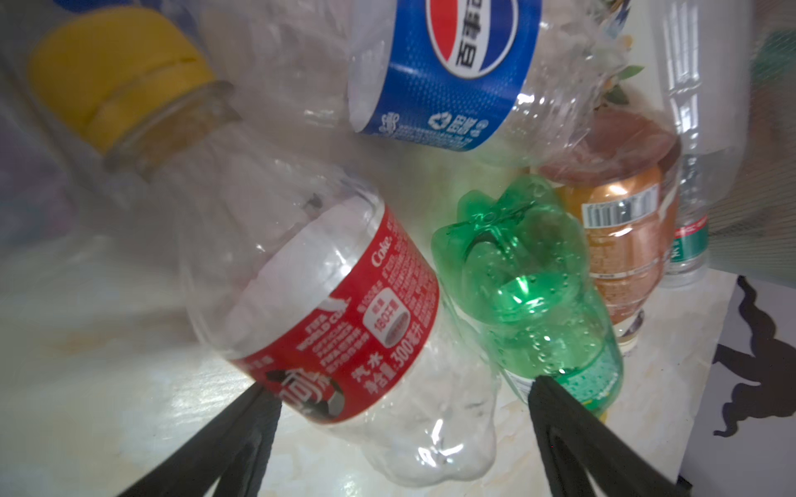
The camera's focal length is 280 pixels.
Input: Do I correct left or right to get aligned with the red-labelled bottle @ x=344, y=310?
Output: left
